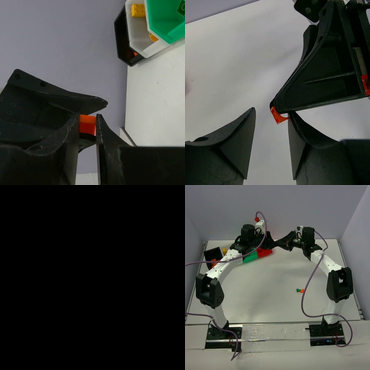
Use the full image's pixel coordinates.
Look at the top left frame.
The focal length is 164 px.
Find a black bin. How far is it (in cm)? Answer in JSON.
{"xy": [122, 34], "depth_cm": 62.3}
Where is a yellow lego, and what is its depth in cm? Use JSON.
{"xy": [137, 10], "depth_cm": 48.3}
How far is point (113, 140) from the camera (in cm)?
8.5
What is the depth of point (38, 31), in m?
0.67
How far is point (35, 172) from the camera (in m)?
0.04
